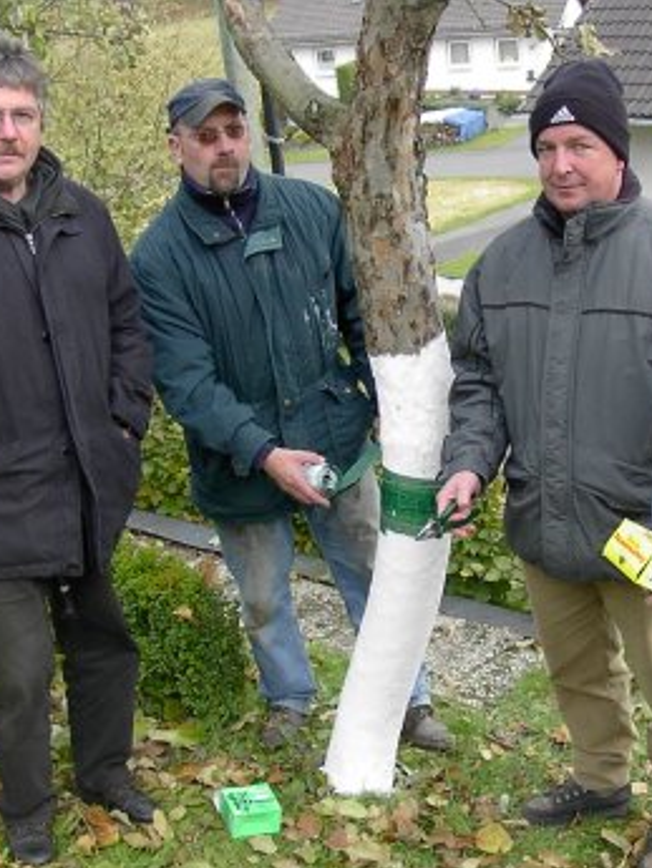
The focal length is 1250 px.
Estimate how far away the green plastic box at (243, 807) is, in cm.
385.9
